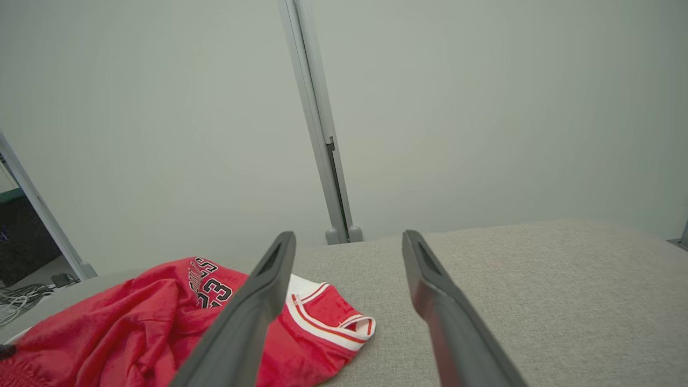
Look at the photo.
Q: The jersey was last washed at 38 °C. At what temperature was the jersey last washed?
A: The jersey was last washed at 38 °C.
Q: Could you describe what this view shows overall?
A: A crumpled sports jersey with lettering and a number lies on a grey, fabric-like surface, with two dark gripper fingers reaching in from the bottom edge. Behind it are pale panels with a metal post between them, and some cables are visible at the far left.
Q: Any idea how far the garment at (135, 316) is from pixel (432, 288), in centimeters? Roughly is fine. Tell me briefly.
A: It's about 25 centimeters.
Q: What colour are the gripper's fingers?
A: Dark grey.
